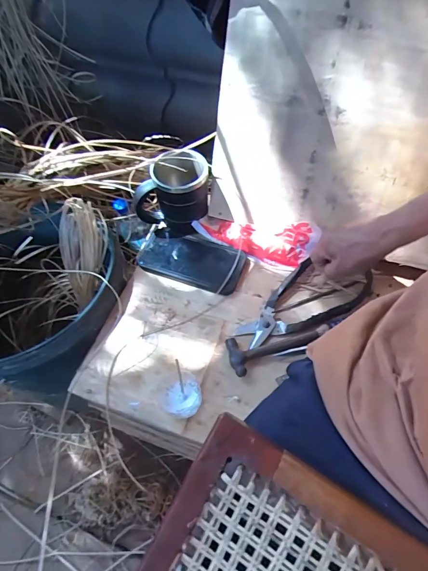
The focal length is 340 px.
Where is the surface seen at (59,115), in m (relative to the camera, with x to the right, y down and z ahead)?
(-0.383, -0.421, 0.841)

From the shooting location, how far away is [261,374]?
1.495ft

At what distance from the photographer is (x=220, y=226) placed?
543 mm

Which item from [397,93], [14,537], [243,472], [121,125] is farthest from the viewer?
[121,125]

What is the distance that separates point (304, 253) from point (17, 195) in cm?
45.0

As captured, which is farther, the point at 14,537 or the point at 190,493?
the point at 14,537

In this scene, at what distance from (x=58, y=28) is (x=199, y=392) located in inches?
29.57

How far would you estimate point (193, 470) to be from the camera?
0.993 ft

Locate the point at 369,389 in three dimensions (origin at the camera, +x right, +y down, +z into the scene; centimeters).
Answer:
(13.9, 9.3, 30.3)

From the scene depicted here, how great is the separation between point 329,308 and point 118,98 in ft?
2.459

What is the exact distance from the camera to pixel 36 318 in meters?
0.654

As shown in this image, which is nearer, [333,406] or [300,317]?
[333,406]

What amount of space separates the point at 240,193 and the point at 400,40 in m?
0.256

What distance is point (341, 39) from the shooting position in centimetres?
39.1

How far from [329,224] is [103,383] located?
15.22 inches

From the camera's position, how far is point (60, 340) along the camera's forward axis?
17.81 inches

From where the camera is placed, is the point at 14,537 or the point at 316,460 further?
the point at 14,537

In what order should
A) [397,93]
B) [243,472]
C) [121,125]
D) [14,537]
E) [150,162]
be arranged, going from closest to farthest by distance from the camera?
[243,472], [397,93], [150,162], [14,537], [121,125]

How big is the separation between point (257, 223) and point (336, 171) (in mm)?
134

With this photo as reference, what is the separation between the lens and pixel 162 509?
2.123ft

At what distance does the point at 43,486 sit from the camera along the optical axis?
26.43 inches

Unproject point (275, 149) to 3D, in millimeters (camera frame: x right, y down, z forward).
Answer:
(86, -190, 473)

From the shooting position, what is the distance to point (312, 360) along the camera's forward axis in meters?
0.380
